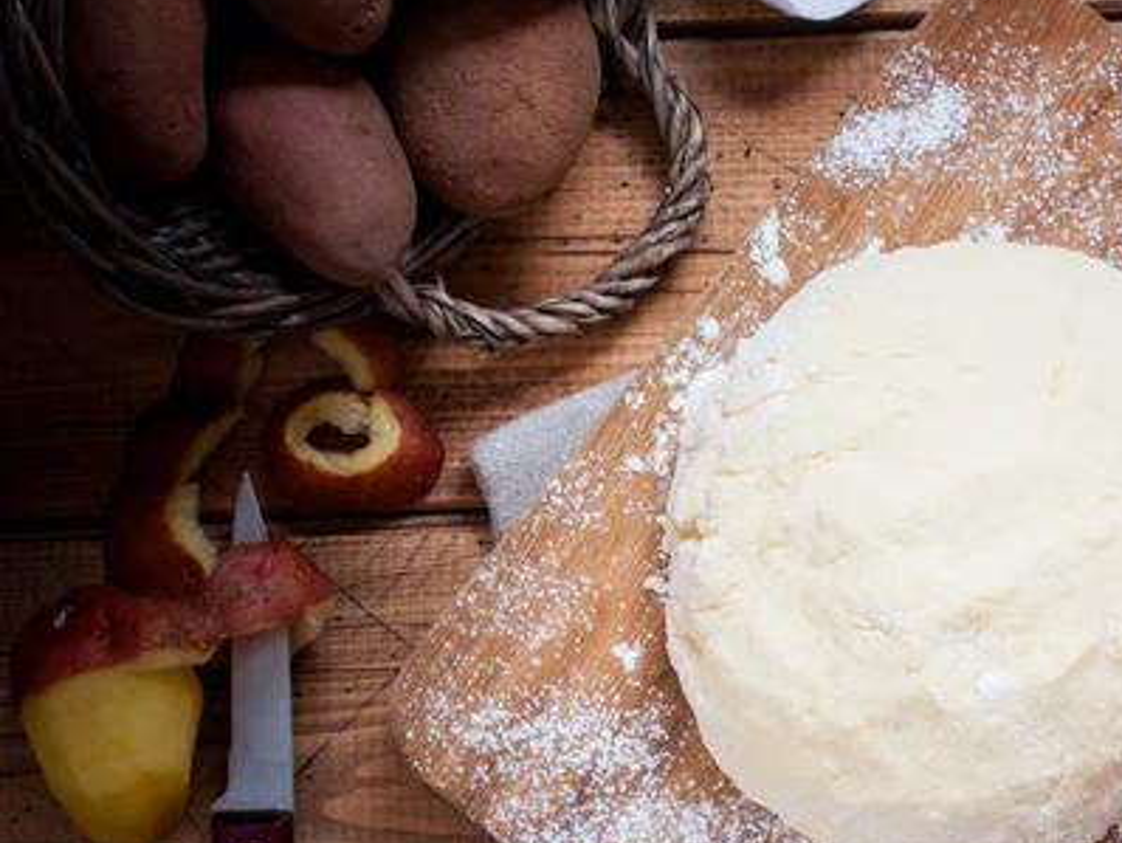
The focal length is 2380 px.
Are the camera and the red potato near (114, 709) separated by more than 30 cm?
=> Yes.
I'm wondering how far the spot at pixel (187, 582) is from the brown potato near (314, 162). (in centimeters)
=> 12.2
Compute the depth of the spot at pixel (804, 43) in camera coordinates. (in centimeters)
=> 63.2
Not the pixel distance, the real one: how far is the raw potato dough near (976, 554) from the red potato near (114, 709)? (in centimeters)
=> 21.9
